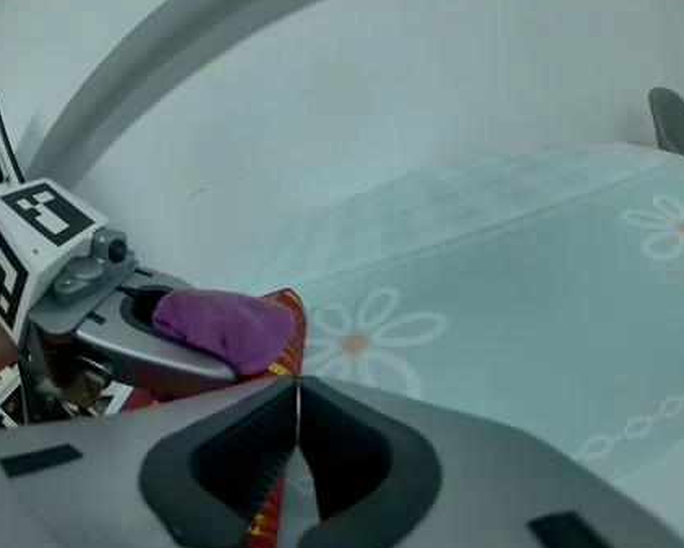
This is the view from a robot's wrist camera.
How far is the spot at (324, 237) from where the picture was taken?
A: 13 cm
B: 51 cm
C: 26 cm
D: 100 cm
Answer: B
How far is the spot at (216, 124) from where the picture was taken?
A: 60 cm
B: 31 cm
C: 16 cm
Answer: A
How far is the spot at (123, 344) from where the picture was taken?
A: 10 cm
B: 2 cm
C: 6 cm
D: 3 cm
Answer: A
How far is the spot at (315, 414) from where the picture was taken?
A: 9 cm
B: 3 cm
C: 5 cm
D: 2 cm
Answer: A
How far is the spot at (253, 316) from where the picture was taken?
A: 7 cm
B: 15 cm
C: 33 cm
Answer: B
